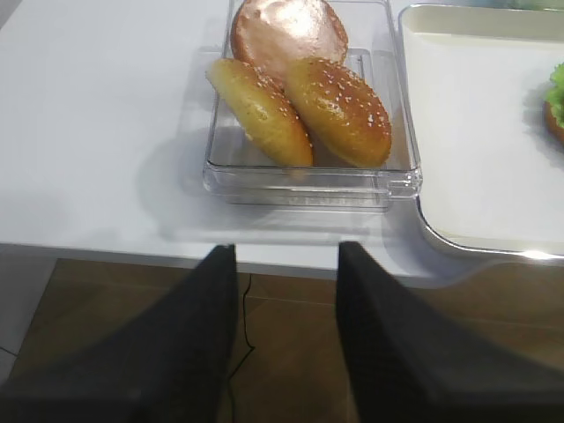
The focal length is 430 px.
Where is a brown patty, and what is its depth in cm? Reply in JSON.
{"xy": [275, 33], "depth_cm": 35.3}
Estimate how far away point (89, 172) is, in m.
0.350
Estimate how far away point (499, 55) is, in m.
0.436
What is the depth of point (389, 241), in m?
0.313
